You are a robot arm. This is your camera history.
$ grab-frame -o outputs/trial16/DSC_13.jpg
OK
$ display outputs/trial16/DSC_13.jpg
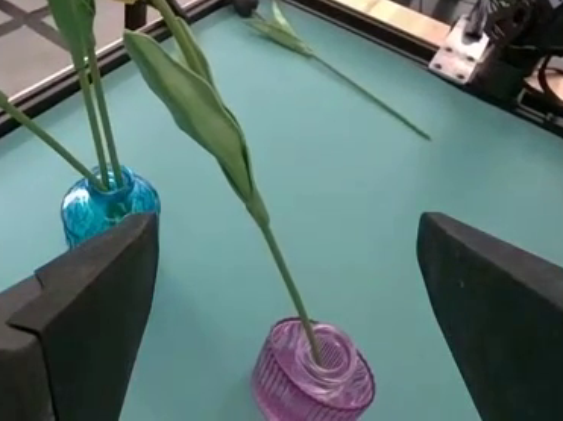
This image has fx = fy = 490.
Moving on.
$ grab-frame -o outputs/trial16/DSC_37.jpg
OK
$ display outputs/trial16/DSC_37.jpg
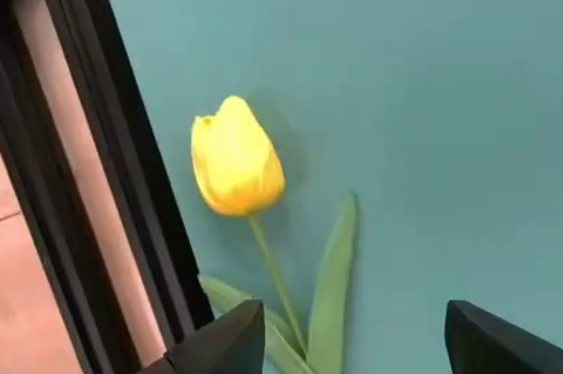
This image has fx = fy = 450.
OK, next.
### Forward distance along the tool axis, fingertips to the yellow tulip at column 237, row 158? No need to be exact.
~0.10 m

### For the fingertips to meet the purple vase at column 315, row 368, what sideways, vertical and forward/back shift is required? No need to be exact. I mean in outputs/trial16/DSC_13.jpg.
right: 0.03 m, then down: 0.15 m, then forward: 0.12 m

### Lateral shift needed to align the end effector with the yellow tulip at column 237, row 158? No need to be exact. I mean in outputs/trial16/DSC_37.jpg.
left: 0.05 m

